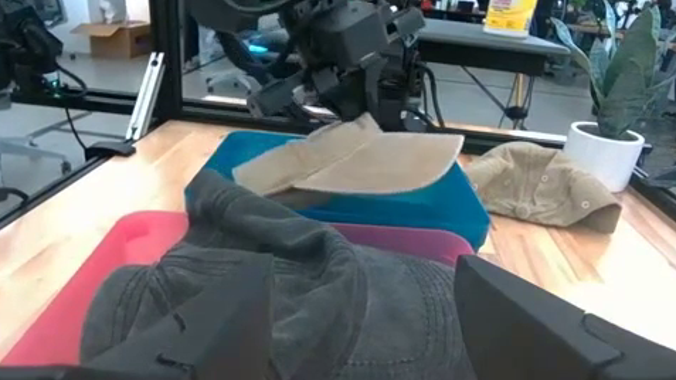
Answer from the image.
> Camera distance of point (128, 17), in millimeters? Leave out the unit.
4801
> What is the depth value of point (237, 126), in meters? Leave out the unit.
0.765
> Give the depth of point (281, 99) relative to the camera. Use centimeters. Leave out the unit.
39.8
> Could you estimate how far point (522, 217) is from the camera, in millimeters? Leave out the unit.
537
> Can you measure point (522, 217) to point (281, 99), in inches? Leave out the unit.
12.5
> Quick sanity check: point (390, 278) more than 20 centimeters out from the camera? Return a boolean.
True
